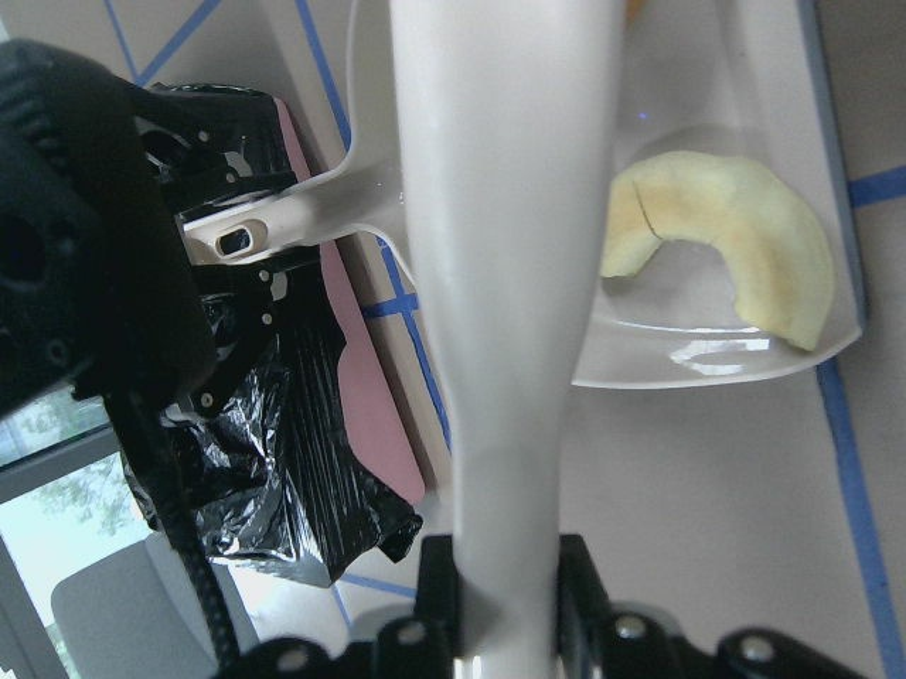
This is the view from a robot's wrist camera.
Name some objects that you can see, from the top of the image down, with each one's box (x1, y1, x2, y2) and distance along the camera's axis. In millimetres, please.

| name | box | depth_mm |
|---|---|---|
| peeled banana | [600, 151, 834, 351] | 240 |
| black plastic bag | [168, 262, 422, 587] | 414 |

